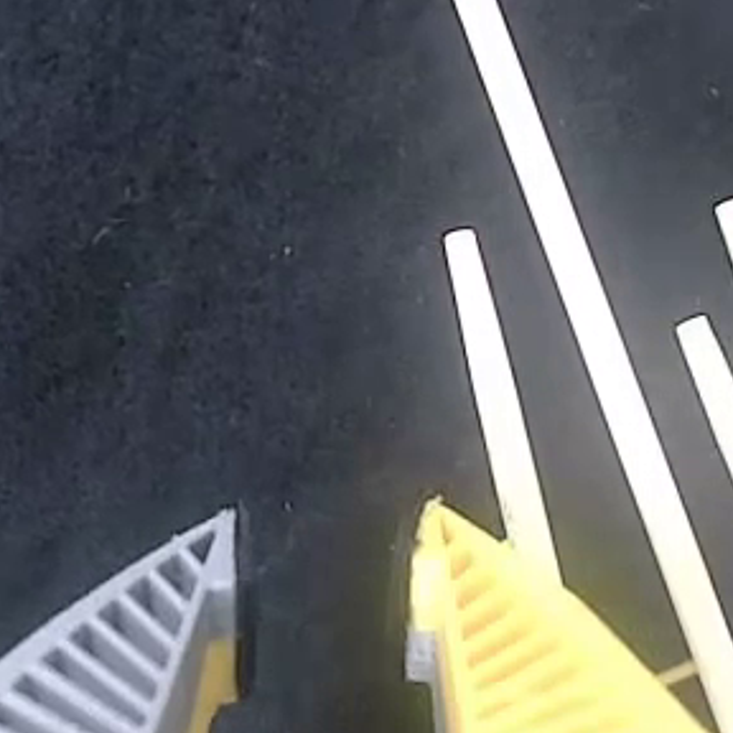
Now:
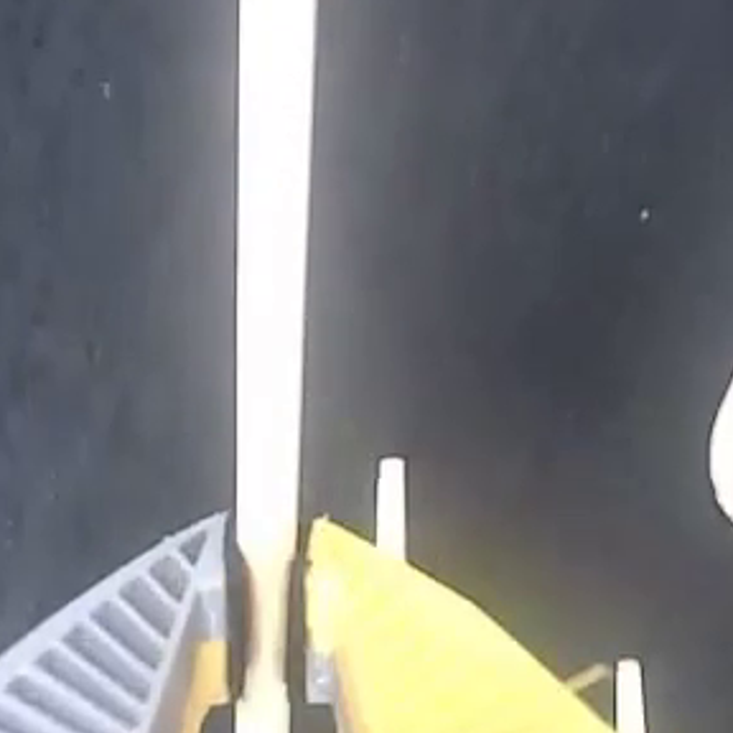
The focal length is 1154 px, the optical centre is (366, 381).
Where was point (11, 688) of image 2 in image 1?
on the gripper
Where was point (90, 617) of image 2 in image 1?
on the gripper
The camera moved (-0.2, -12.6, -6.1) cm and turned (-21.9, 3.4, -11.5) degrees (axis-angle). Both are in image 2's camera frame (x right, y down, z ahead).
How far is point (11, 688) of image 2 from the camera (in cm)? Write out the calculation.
Same point in image 1: it moves with the camera, so can't triangulate
Depth ≈ 10.0 cm
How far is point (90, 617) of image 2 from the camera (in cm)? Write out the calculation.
Same point in image 1: it moves with the camera, so can't triangulate
Depth ≈ 11.2 cm
